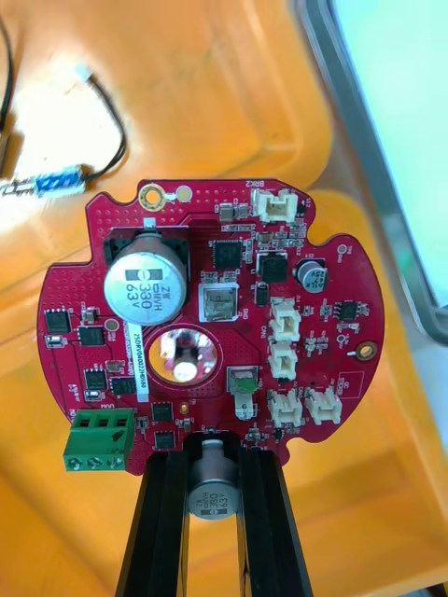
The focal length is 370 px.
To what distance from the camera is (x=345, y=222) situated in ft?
0.569

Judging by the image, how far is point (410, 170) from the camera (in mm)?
229

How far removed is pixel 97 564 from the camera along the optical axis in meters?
0.347

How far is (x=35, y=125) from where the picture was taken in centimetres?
21.5

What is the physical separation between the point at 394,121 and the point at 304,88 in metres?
0.098

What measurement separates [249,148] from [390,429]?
24.6cm

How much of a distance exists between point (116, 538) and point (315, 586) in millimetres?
179

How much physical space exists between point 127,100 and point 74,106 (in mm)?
31

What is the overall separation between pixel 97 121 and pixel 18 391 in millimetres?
203

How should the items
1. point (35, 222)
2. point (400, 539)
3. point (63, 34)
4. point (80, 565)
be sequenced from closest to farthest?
point (63, 34)
point (35, 222)
point (400, 539)
point (80, 565)

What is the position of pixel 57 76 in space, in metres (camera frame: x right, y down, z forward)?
(-0.090, -0.121, 0.206)

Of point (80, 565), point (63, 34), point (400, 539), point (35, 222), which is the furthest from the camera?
point (80, 565)

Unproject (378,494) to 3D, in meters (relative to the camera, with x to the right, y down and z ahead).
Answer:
(0.144, 0.181, 0.320)

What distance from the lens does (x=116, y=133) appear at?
218 millimetres

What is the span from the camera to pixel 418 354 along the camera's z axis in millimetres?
276

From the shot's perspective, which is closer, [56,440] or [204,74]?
[204,74]

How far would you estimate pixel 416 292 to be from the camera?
236 mm

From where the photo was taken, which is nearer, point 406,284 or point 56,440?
point 406,284

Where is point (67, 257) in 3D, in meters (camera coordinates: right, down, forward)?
(-0.098, -0.021, 0.242)

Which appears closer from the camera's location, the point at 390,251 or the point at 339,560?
the point at 390,251

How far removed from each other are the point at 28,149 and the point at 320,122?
17.0cm

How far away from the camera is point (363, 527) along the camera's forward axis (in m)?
0.310

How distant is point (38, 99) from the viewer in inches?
8.26
